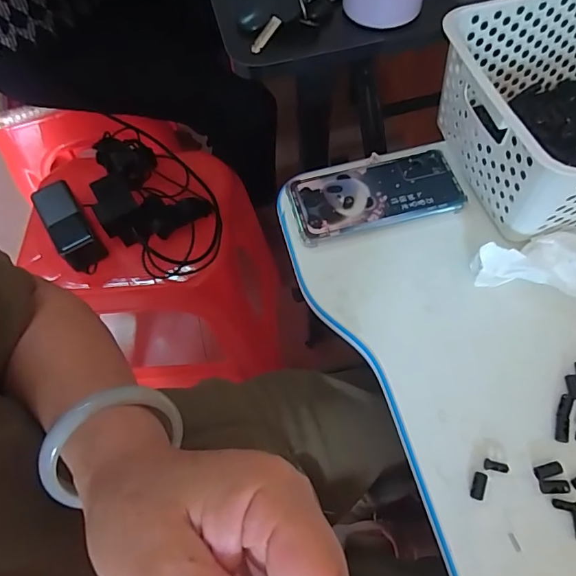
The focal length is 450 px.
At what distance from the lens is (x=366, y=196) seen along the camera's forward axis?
17.43 inches

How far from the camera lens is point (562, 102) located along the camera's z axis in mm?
490

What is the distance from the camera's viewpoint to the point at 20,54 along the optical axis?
72.7cm

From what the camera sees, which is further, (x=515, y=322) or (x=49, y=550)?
(x=515, y=322)

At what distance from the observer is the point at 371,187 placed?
0.448 meters

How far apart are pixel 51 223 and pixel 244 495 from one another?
0.612 meters

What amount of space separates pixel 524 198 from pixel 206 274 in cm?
42.1

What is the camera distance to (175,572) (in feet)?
0.463

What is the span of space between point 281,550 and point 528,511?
0.841ft

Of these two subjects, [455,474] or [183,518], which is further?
[455,474]

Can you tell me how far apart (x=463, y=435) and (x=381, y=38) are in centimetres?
36.1

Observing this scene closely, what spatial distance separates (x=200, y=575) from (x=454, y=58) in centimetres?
44.9

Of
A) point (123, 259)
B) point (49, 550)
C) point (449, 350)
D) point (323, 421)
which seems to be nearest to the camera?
point (49, 550)

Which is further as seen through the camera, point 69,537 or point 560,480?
point 560,480

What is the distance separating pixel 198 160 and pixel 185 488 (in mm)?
671

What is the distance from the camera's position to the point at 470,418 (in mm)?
349

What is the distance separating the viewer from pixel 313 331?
107.7 centimetres

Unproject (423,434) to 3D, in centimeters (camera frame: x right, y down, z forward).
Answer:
(10.6, 11.4, 34.4)

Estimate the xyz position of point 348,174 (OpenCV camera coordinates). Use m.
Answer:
(0.062, -0.115, 0.456)

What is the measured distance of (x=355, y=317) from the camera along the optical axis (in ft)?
1.295

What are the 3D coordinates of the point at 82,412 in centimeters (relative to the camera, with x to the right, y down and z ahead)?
(-10.1, 6.2, 22.2)

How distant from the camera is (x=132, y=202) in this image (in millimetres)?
681

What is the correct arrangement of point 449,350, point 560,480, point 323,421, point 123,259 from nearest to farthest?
point 560,480
point 449,350
point 323,421
point 123,259
